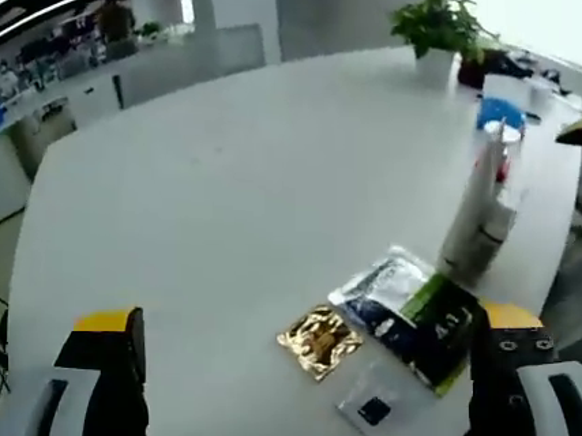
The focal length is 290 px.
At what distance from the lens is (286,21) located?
8.969 ft

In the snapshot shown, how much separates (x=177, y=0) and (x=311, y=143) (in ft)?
17.373

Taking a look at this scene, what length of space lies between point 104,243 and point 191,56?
3.153 feet

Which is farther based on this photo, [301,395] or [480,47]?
[480,47]

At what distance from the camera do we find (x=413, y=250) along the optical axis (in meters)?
0.336

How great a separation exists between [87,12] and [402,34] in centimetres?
445.4

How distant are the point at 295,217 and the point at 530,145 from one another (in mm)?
612

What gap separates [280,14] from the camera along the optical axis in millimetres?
2740

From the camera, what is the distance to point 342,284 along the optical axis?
1.025 feet

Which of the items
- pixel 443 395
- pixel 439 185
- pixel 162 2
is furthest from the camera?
pixel 162 2

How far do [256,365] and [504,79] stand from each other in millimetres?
771

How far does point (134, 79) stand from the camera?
93.9 centimetres

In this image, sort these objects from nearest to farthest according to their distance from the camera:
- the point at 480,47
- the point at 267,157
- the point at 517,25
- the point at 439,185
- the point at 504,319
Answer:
the point at 504,319 → the point at 439,185 → the point at 267,157 → the point at 480,47 → the point at 517,25

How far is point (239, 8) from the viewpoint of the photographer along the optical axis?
2068 mm

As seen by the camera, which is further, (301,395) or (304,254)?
(304,254)

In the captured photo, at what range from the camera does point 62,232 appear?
1.308ft

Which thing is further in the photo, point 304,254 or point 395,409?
point 304,254

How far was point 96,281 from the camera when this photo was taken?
1.065ft

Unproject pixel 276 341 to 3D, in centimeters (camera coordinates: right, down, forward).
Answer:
(-1.5, 12.3, 26.8)

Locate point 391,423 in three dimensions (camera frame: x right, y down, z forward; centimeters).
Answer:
(8.4, 18.2, 19.4)

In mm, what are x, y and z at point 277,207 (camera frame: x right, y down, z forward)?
(-19, -15, 416)

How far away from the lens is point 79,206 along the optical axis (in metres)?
0.452

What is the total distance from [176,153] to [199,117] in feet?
0.632
